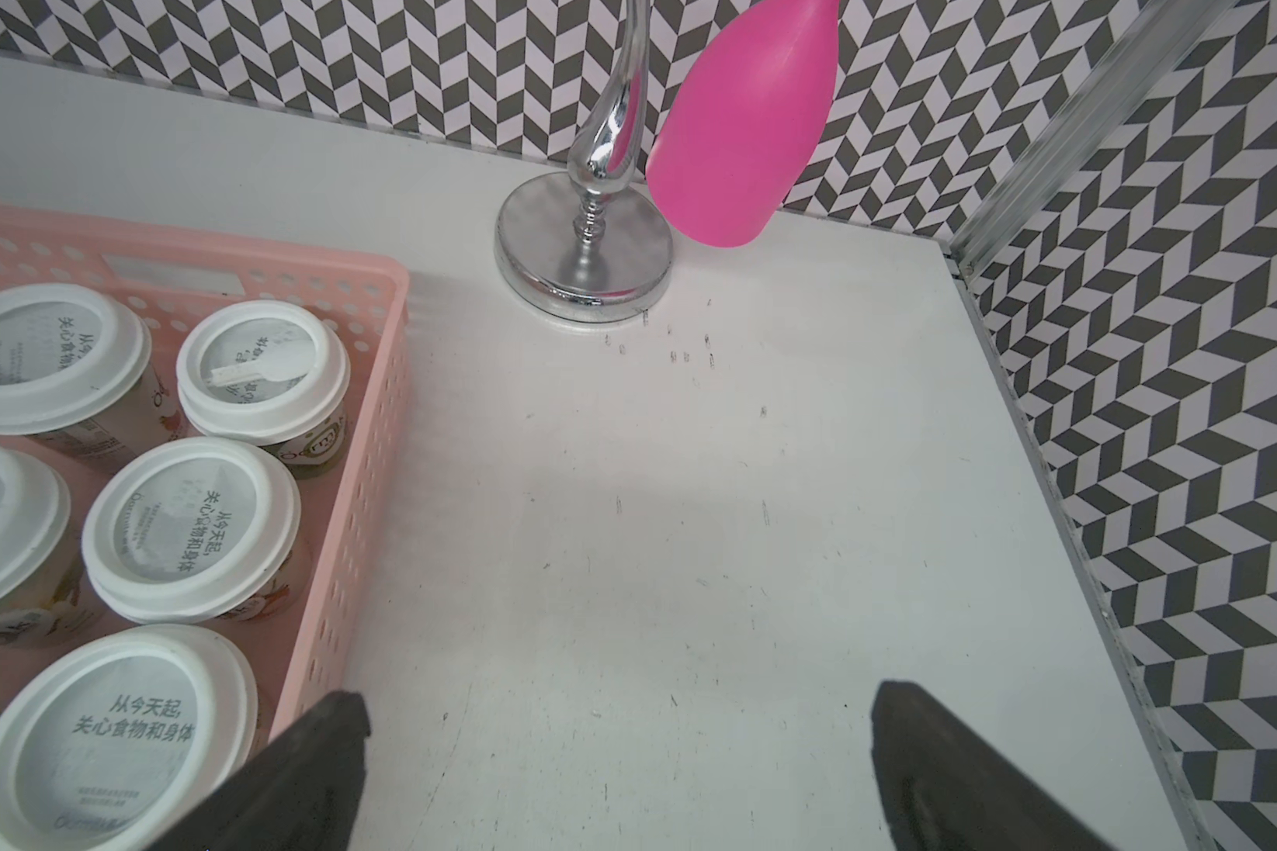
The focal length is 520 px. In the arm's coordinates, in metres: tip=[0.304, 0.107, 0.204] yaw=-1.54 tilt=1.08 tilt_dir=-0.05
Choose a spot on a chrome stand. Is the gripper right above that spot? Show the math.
Chrome stand: at (582, 235)
Spot straight below the gripper: (533, 762)
Error right in the picture ~ 0.018 m
Error up in the picture ~ 0.331 m
Picture right, in the arm's axes = (cos(yaw), sin(yaw)) = (cos(-1.54), sin(-1.54)) = (0.031, -1.000)
Picture up, in the arm's axes = (-sin(yaw), cos(yaw)) = (1.000, 0.031)
Move = error right * picture right + error up * picture up = 0.018 * (0.031, -1.000) + 0.331 * (1.000, 0.031) = (0.332, -0.008) m
Goal = tip + move = (0.304, 0.107) + (0.332, -0.008) = (0.636, 0.099) m
Distance to move = sqrt(0.332**2 + (-0.008)**2) = 0.332 m
Lined up (within 0.02 m)? 0.332 >= 0.02, so no
